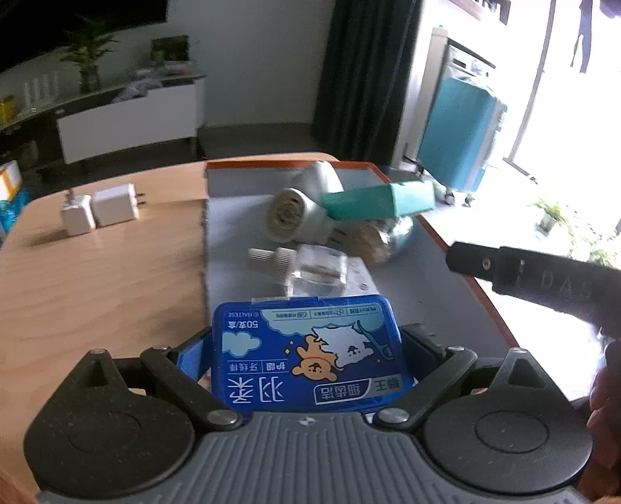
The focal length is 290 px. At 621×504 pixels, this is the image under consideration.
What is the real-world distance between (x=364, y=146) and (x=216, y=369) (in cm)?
129.6

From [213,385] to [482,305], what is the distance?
0.718 ft

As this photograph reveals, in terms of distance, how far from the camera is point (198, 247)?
0.912ft

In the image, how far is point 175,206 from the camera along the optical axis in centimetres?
32.5

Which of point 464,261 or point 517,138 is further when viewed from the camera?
point 517,138

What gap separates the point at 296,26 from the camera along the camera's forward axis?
1130 mm

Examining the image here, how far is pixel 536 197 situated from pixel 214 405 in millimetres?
2198

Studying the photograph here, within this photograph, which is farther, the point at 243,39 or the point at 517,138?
the point at 517,138

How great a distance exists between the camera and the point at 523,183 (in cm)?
182.0

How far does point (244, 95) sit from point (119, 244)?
1.418m

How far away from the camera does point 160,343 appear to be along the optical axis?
7.68 inches

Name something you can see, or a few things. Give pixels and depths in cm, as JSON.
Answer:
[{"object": "blue floss box", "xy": [309, 359], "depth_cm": 11.5}]

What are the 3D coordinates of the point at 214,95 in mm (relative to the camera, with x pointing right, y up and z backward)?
(-498, 905, -1282)

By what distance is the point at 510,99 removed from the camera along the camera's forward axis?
5.606 ft

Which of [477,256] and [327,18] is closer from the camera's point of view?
[477,256]

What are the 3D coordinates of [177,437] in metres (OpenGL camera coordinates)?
(-0.028, -0.037, -0.050)

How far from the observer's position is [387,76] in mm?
964

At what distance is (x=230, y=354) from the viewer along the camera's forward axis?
112 mm
